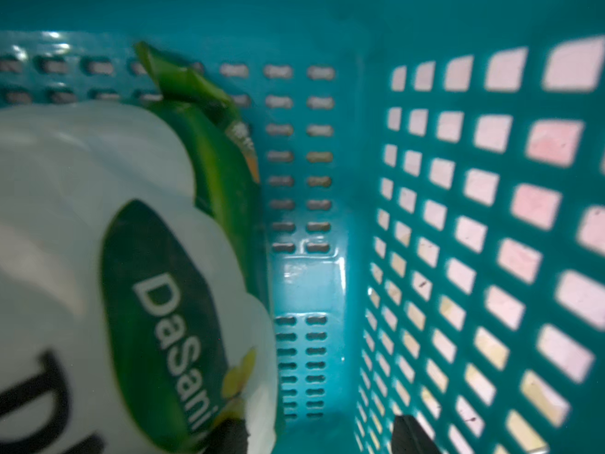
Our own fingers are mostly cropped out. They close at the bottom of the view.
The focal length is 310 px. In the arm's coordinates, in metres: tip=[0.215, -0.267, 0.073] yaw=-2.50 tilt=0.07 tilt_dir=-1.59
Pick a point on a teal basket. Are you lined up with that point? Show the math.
Teal basket: pixel (313, 281)
Going straight down, the gripper lands at: (312, 280)
Error right in the picture ≈ 0.001 m
Error up in the picture ≈ -0.001 m
Picture right, in the arm's axes = (cos(yaw), sin(yaw)) = (cos(-2.50), sin(-2.50)) = (-0.801, -0.598)
Picture up, in the arm's axes = (-sin(yaw), cos(yaw)) = (0.598, -0.801)
Move = error right × picture right + error up × picture up = 0.001 × (-0.801, -0.598) + (-0.001) × (0.598, -0.801) = (-0.001, 0.000) m
Target = tip + move = (0.215, -0.267) + (-0.001, 0.000) = (0.214, -0.267) m
Length of the move = √((-0.001)² + 0.000²) = 0.001 m
Lined up (within 0.02 m)? 0.001 < 0.02, so yes
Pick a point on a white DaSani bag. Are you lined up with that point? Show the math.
White DaSani bag: pixel (25, 277)
Going straight down, the gripper lands at: (312, 280)
Error right in the picture ≈ -0.048 m
Error up in the picture ≈ 0.062 m
Picture right, in the arm's axes = (cos(yaw), sin(yaw)) = (cos(-2.50), sin(-2.50)) = (-0.801, -0.598)
Picture up, in the arm's axes = (-sin(yaw), cos(yaw)) = (0.598, -0.801)
Move = error right × picture right + error up × picture up = -0.048 × (-0.801, -0.598) + 0.062 × (0.598, -0.801) = (0.076, -0.021) m
Target = tip + move = (0.215, -0.267) + (0.076, -0.021) = (0.291, -0.288) m
Length of the move = √(0.076² + (-0.021)²) = 0.079 m
Lined up (within 0.02 m)? 0.079 ≥ 0.02, so no
